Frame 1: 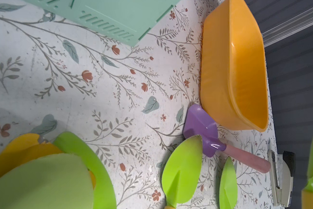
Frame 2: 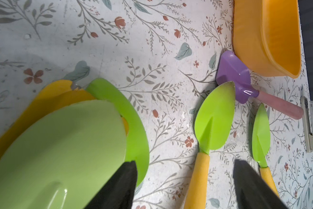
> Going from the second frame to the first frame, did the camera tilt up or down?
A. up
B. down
A
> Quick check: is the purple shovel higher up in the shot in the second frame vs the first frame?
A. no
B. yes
B
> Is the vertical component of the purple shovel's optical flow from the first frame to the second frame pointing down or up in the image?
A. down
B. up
B
